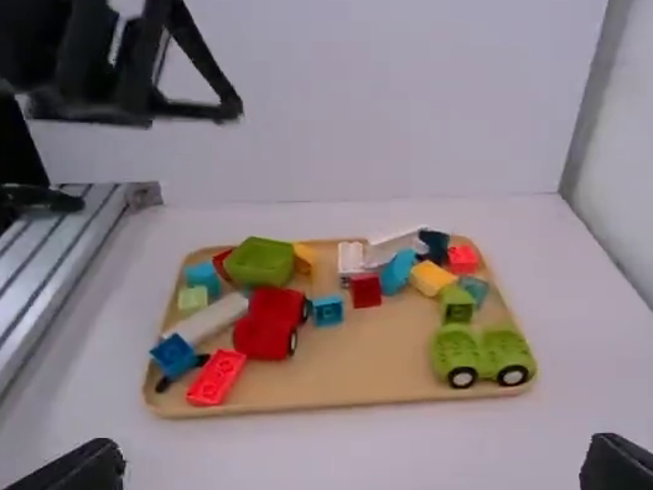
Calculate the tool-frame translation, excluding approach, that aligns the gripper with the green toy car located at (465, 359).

Shift 10.4 cm right and 19.0 cm down.

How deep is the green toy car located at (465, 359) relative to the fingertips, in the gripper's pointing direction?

That'd be 31.2 cm.

